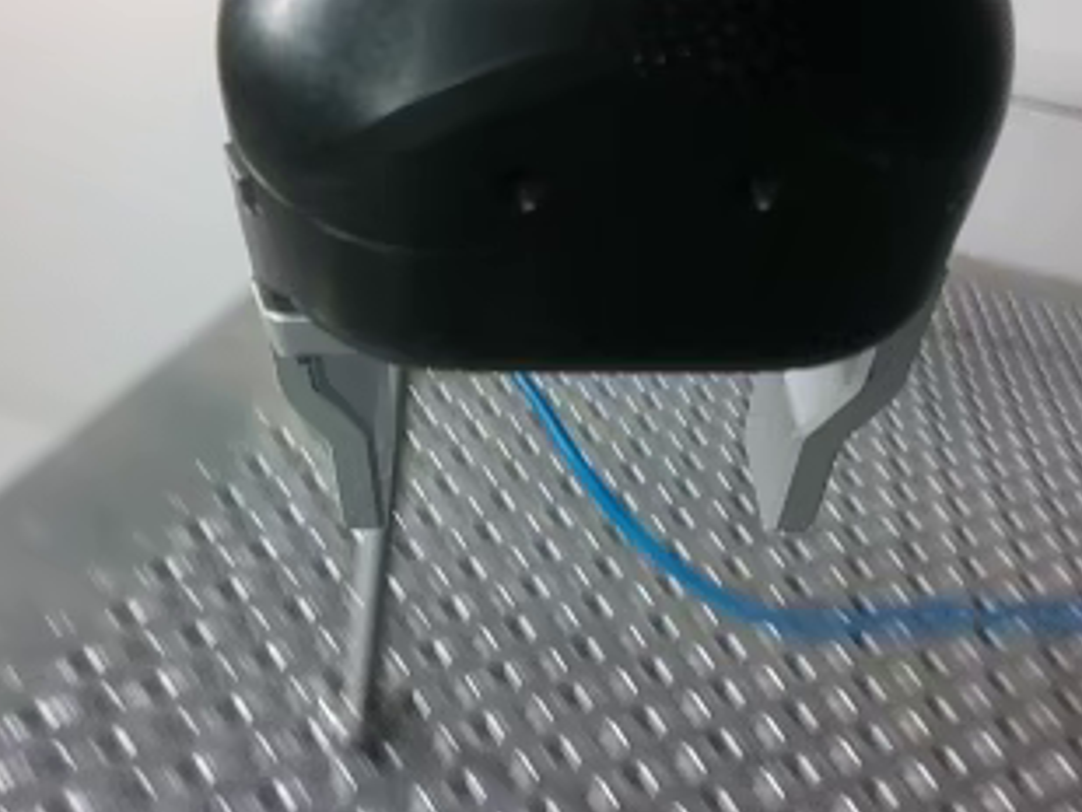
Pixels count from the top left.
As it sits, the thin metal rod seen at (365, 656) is 5.9 cm tall.
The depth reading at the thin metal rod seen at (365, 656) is 25.5 cm.
